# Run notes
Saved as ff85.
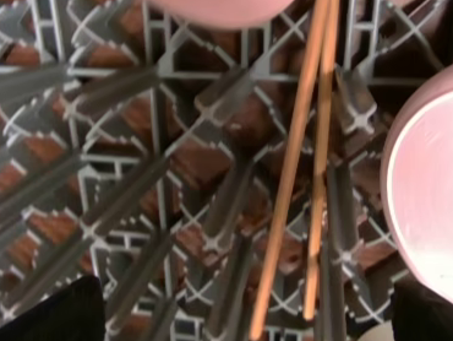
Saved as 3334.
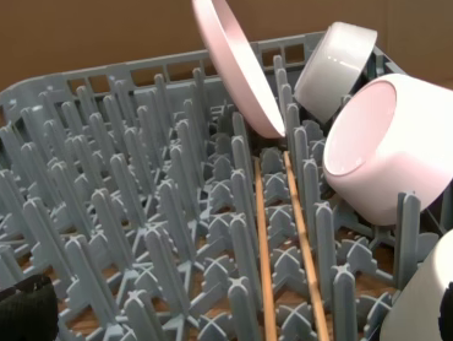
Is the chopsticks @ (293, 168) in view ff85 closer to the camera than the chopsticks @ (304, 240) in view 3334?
yes
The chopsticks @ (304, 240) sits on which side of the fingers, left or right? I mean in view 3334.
right
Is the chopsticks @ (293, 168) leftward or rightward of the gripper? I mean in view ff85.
right
